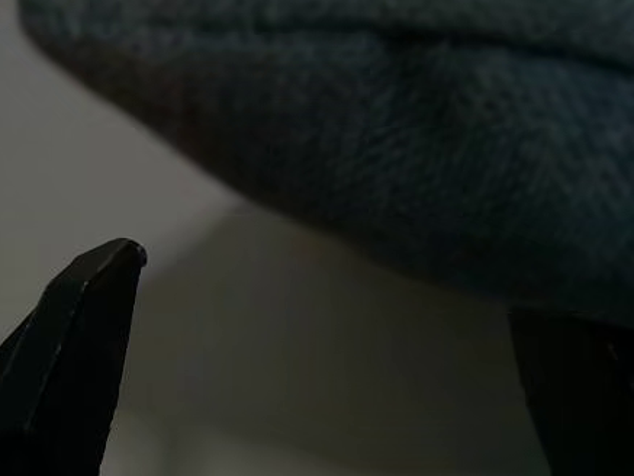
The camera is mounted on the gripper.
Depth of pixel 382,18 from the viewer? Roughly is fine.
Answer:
I'd say 0.06 metres.
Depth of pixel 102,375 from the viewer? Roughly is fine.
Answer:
I'd say 0.09 metres.
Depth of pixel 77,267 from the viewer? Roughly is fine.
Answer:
I'd say 0.09 metres.
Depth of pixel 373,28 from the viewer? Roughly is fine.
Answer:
I'd say 0.06 metres.
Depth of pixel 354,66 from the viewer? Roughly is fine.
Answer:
I'd say 0.06 metres.
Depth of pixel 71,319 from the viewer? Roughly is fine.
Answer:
I'd say 0.08 metres.
